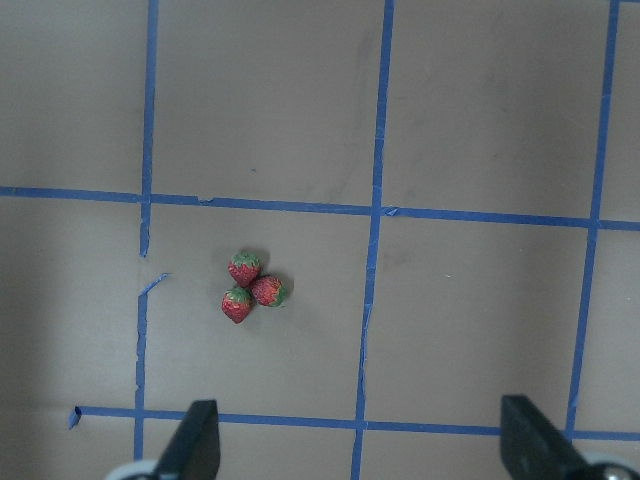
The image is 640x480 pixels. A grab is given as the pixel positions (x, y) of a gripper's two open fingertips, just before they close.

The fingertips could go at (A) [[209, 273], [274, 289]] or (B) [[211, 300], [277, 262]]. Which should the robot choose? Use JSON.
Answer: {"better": "B", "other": "finger_hits_object"}

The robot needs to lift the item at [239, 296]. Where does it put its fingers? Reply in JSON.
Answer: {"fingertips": [[235, 245], [267, 315]]}

